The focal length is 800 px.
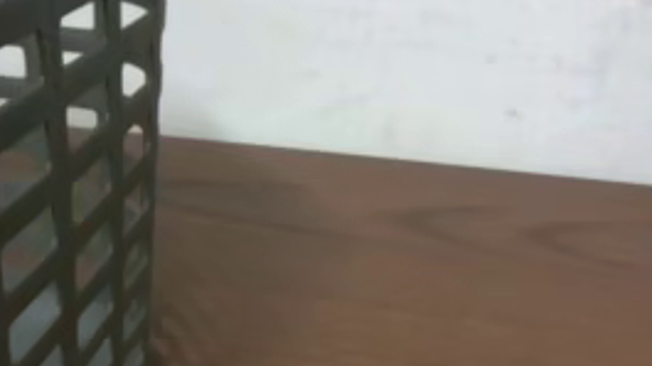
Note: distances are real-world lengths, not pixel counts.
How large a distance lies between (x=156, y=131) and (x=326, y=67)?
1.086 ft

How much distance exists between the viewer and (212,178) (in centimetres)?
58.8

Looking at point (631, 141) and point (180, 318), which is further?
point (631, 141)

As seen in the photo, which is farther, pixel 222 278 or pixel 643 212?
pixel 643 212

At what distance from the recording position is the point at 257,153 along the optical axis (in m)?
0.633

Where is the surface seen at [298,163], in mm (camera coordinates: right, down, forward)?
(-21, -14, 616)

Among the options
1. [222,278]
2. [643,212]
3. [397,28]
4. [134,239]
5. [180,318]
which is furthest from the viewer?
[397,28]

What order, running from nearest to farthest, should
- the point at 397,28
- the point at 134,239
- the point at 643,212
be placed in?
the point at 134,239
the point at 643,212
the point at 397,28

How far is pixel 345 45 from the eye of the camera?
60.8 cm

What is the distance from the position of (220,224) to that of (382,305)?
0.136 metres

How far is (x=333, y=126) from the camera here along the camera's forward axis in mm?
635

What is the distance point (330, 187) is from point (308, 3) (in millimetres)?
136

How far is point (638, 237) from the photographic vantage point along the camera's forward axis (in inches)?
20.80

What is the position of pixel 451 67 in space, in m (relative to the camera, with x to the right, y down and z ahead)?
(0.092, -0.083, 0.600)

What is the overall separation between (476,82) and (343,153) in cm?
11.6

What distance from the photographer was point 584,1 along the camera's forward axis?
0.565 metres

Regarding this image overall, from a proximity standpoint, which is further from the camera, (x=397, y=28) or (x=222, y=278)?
(x=397, y=28)

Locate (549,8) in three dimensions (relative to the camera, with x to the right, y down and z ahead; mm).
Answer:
(155, -120, 571)

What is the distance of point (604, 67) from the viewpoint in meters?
0.581

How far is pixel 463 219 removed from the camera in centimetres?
54.2

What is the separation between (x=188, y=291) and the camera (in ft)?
1.477

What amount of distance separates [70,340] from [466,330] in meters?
0.230

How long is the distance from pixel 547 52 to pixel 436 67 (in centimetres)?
7.9
